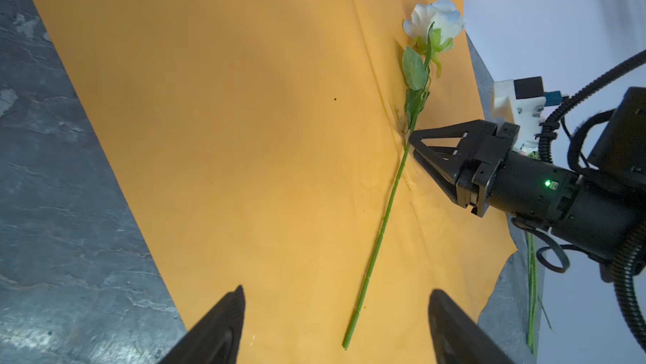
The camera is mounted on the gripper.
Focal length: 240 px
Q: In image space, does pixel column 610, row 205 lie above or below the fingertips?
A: above
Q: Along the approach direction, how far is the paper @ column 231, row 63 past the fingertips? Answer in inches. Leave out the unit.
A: 6.8
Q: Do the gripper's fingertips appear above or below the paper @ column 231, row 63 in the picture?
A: below
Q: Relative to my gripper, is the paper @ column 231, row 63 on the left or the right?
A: left
